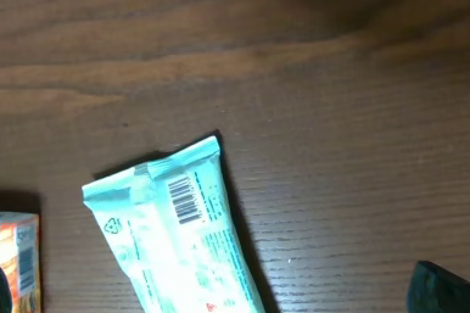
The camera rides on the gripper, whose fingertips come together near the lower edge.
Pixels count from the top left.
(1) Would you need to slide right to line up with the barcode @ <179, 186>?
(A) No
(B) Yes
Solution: A
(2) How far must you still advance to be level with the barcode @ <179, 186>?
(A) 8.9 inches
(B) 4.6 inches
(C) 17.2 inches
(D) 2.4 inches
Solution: B
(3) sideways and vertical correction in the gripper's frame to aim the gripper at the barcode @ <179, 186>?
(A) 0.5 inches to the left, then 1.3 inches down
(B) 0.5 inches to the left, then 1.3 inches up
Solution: A
